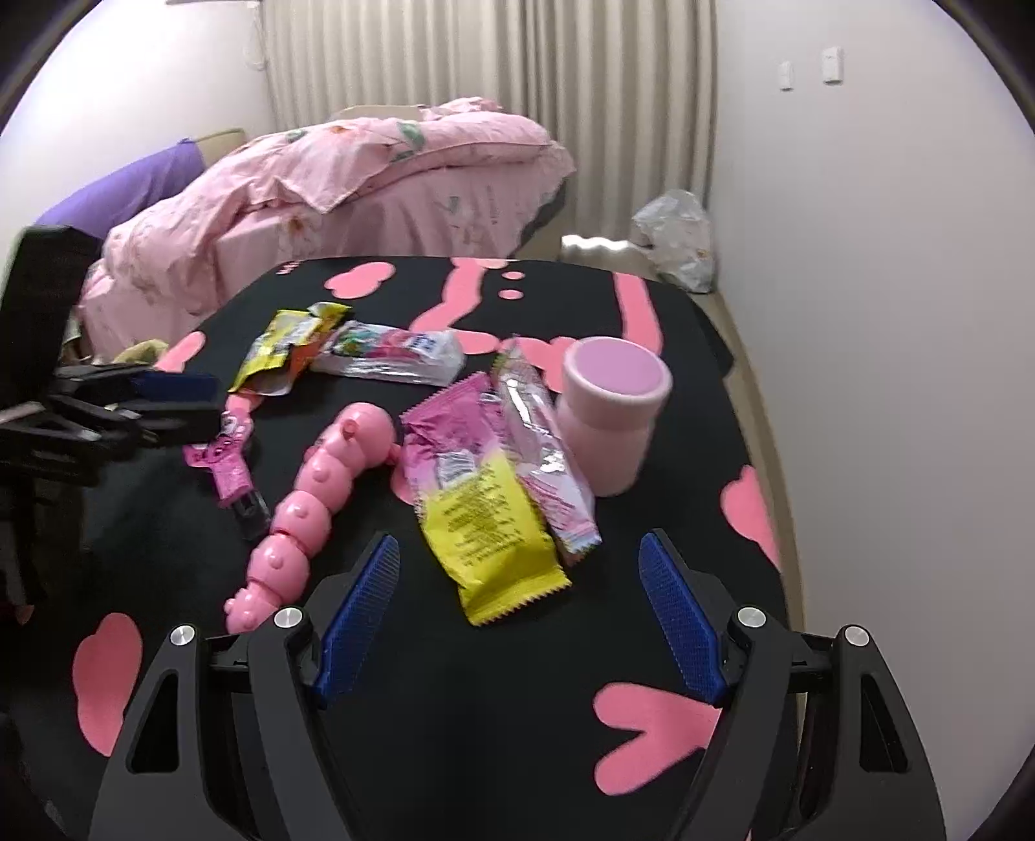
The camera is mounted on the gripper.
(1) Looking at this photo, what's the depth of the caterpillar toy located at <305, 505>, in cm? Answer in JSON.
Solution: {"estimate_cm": 15.7}
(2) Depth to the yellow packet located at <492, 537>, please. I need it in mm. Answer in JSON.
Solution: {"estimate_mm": 162}
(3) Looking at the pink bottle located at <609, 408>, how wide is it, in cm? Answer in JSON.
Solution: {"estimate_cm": 4.8}
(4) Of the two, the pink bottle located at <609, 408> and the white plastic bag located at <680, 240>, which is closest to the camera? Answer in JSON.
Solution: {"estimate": "pink bottle"}
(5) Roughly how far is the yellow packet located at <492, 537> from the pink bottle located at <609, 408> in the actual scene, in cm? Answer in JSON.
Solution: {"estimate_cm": 7.3}
